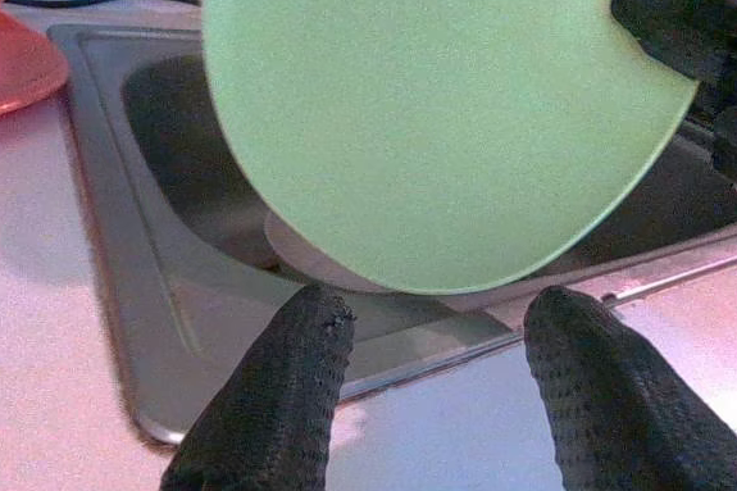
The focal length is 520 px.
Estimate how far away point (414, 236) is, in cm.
20.7
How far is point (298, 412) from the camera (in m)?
0.068
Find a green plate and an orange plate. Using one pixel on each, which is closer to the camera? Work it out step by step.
Green plate: pixel (441, 124), depth: about 20.8 cm
Orange plate: pixel (19, 67), depth: about 31.5 cm
Compare the depths: 20.8 < 31.5
Closer to the camera: green plate
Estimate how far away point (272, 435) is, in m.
0.063
